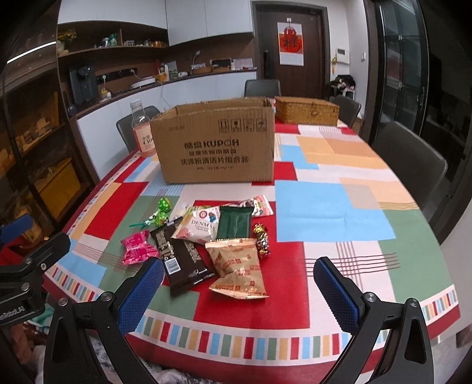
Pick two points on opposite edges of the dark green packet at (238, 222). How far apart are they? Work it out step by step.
Actual size ≈ 4.7 cm
Edges: (218, 222), (250, 223)
Apparent size = √((250 − 218)² + (223 − 222)²) = 32 px
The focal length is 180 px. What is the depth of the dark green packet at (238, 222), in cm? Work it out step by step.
Depth = focal length × actual size / apparent size = 180 × 4.7 / 32 = 26.4 cm
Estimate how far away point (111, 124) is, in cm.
91.9
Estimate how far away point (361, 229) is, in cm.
25.3
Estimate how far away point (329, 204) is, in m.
0.305
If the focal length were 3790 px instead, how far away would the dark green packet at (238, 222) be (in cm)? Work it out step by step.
Depth = focal length × actual size / apparent size = 3790 × 4.7 / 32 = 556.7 cm
